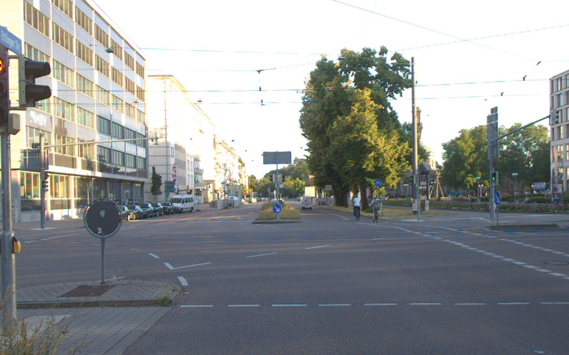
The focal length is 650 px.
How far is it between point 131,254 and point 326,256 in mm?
5659

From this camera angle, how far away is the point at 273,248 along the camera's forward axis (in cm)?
1976

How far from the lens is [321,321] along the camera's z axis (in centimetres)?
858

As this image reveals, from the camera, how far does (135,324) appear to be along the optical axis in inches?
323

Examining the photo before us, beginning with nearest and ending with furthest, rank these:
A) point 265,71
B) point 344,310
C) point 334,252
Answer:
point 344,310
point 334,252
point 265,71

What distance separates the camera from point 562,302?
991 centimetres

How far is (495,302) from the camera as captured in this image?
32.8 feet

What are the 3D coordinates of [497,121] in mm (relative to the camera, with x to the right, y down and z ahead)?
(14190, -3592, 43267)

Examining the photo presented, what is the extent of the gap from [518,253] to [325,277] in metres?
6.89

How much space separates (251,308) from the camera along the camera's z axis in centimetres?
960

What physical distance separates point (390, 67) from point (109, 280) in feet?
195

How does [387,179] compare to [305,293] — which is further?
[387,179]

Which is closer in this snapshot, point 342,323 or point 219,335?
point 219,335

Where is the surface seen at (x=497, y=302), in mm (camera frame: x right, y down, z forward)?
(3298, 1842, 9976)

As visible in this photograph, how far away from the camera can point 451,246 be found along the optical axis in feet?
64.3

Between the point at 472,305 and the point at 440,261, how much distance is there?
19.9ft

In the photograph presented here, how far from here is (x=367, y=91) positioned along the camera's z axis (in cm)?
6010

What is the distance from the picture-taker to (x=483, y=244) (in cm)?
1986

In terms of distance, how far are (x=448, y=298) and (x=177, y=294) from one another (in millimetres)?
4319

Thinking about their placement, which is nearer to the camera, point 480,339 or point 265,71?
point 480,339

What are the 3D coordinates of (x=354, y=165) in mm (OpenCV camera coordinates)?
(6621, -1129, 61200)

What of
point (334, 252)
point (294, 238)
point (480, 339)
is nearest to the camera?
point (480, 339)

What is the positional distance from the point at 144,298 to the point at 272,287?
2730 millimetres
